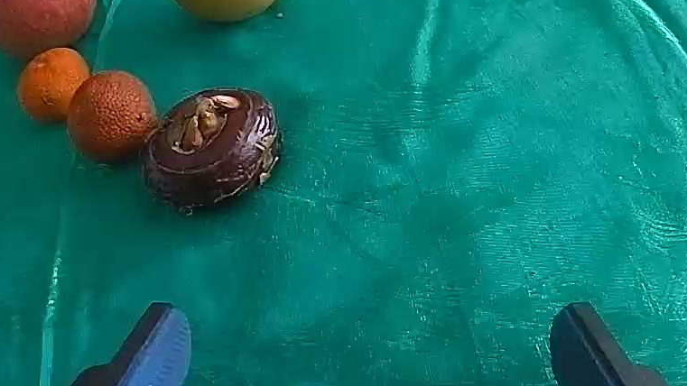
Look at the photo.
Q: Trimming a strip off just one side edge, which side, right or left, would you crop to cut out the orange seen at 54,74 but keep the dark fruit seen at 215,147?
A: left
Q: To guard the dark fruit seen at 215,147 against a sideways collision with the orange seen at 54,74, on which side of the dark fruit seen at 215,147 should a bumper go, right or left?
A: left
Q: Scanning this photo from top to bottom, which of the dark fruit seen at 215,147 or the orange seen at 54,74 do you reach last?
A: the dark fruit
